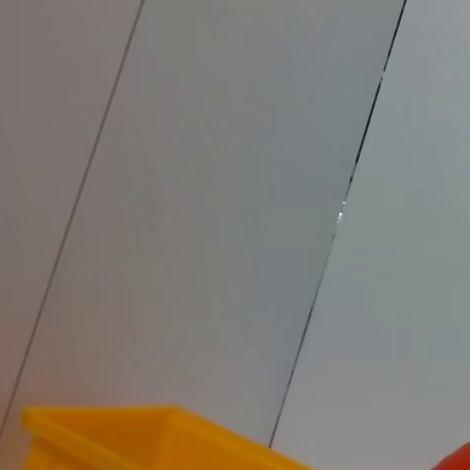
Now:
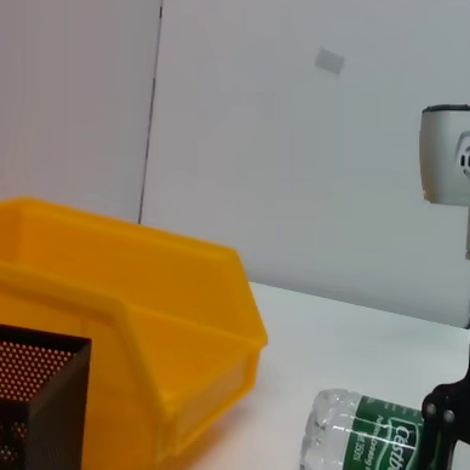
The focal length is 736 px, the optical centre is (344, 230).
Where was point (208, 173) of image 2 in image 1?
[348, 410]
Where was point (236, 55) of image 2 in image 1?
[395, 295]
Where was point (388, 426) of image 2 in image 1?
out of view
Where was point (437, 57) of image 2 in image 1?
out of view
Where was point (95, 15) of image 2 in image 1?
[273, 242]
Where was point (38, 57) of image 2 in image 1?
[216, 273]
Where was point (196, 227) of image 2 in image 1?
[326, 465]
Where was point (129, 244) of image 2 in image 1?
out of view
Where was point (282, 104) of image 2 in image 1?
[434, 349]
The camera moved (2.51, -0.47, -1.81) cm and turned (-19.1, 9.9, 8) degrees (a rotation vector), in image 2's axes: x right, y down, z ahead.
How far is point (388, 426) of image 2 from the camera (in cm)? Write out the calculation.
Match in image 1: out of view, so can't triangulate
Estimated depth ≈ 45.3 cm
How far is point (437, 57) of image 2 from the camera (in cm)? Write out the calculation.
Match in image 1: out of view, so can't triangulate
Estimated depth ≈ 81.2 cm
